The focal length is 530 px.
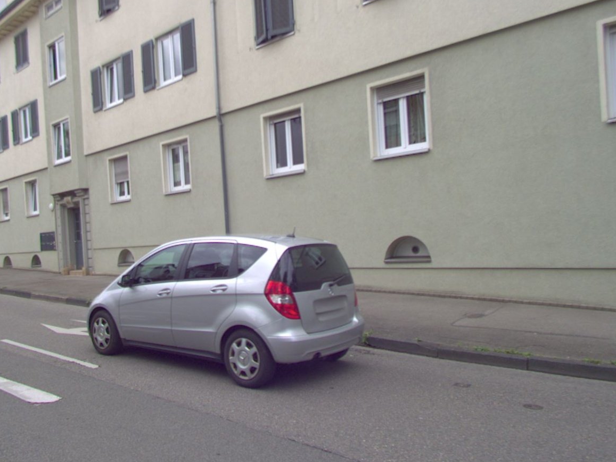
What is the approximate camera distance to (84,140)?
17299mm

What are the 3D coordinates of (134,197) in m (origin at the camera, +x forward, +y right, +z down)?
(15.72, -5.30, -1.00)

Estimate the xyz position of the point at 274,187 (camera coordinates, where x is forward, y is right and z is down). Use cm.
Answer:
(1247, -80, -100)

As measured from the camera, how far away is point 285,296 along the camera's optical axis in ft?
17.0

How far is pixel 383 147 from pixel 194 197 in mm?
5547

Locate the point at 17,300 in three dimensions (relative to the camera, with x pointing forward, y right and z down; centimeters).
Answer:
(1305, -767, 180)

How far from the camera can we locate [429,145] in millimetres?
10385

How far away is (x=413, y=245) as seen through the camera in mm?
10553

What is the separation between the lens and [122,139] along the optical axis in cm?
1592

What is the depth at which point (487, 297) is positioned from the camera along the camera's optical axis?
31.7 feet

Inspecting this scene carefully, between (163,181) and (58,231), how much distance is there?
6670mm

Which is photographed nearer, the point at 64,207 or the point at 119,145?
the point at 119,145

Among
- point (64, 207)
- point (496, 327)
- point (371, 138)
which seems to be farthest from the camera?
point (64, 207)

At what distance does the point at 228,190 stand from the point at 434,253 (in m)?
5.48

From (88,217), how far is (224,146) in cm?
701

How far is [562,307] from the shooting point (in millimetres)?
8900

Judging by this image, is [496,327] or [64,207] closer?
[496,327]

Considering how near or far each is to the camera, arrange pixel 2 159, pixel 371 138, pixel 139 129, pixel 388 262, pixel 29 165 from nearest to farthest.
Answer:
1. pixel 388 262
2. pixel 371 138
3. pixel 139 129
4. pixel 29 165
5. pixel 2 159

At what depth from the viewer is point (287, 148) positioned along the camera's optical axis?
40.8ft

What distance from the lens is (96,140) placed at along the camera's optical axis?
16.8 metres

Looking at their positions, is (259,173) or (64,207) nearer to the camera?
(259,173)

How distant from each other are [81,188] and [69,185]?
25.8 inches

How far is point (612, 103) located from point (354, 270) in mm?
6048
